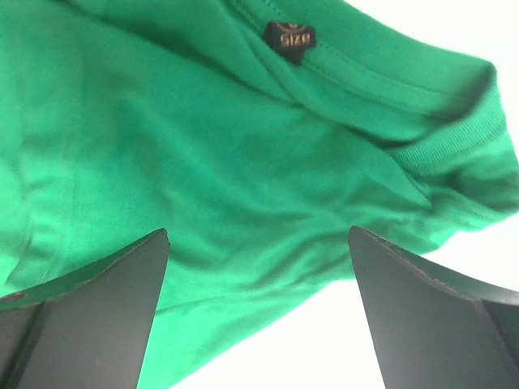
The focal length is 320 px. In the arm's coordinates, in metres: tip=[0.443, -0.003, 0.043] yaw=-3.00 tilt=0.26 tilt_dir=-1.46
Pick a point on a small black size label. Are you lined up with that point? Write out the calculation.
Small black size label: pixel (290, 38)
Where the gripper would land: (257, 196)
Error right in the picture ≈ 0.014 m
Error up in the picture ≈ 0.080 m
Picture right, in the arm's axes = (cos(yaw), sin(yaw)) = (cos(-3.00), sin(-3.00)) = (-0.990, -0.141)
Picture up, in the arm's axes = (-sin(yaw), cos(yaw)) = (0.141, -0.990)
Move = error right × picture right + error up × picture up = 0.014 × (-0.990, -0.141) + 0.080 × (0.141, -0.990) = (-0.003, -0.081) m
Goal = tip + move = (0.443, -0.003) + (-0.003, -0.081) = (0.440, -0.084) m
Distance to move = √((-0.003)² + (-0.081)²) = 0.081 m
Lined up (within 0.02 m)? 0.081 ≥ 0.02, so no
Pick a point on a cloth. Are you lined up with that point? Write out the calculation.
Cloth: pixel (203, 147)
Where the gripper would land: (257, 196)
Error right in the picture ≈ -0.027 m
Error up in the picture ≈ 0.030 m
Picture right, in the arm's axes = (cos(yaw), sin(yaw)) = (cos(-3.00), sin(-3.00)) = (-0.990, -0.141)
Picture up, in the arm's axes = (-sin(yaw), cos(yaw)) = (0.141, -0.990)
Move = error right × picture right + error up × picture up = -0.027 × (-0.990, -0.141) + 0.030 × (0.141, -0.990) = (0.031, -0.026) m
Goal = tip + move = (0.443, -0.003) + (0.031, -0.026) = (0.474, -0.029) m
Distance to move = √(0.031² + (-0.026)²) = 0.040 m
Lined up (within 0.02 m)? 0.040 ≥ 0.02, so no
